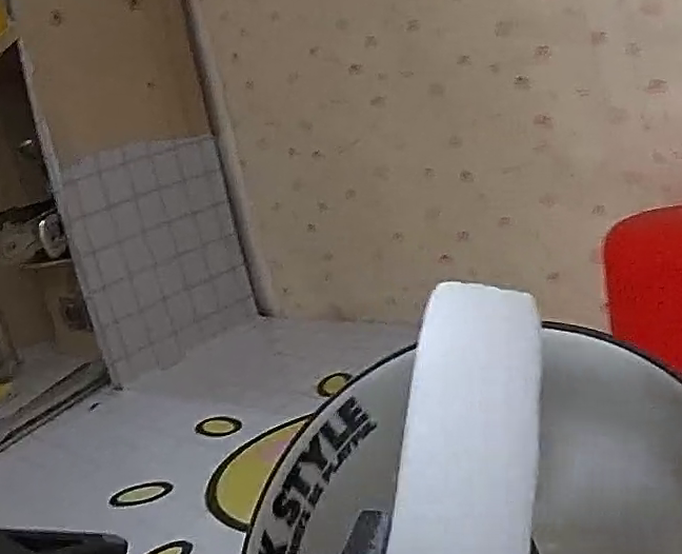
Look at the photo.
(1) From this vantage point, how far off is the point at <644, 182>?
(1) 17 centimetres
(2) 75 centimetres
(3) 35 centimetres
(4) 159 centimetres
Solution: 3
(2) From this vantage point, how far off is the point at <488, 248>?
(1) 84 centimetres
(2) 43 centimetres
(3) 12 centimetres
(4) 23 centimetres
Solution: 2
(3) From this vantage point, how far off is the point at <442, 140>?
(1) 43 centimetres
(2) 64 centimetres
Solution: 1
